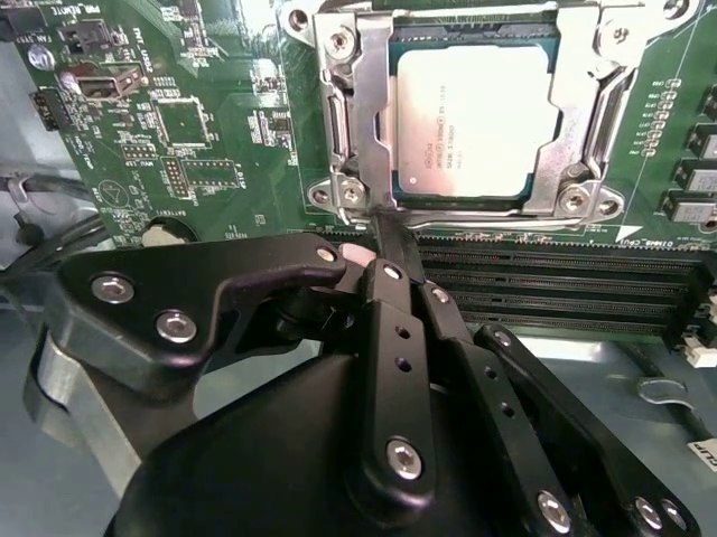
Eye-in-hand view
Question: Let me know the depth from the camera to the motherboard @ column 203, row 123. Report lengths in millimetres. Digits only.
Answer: 149

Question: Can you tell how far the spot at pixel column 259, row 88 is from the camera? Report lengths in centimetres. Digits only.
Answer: 13.8

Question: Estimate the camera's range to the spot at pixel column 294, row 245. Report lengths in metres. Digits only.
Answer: 0.110

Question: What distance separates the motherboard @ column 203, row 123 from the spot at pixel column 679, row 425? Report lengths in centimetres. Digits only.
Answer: 19.6

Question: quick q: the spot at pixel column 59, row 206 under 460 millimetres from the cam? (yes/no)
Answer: yes

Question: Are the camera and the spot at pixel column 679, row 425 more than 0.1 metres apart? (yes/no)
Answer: yes

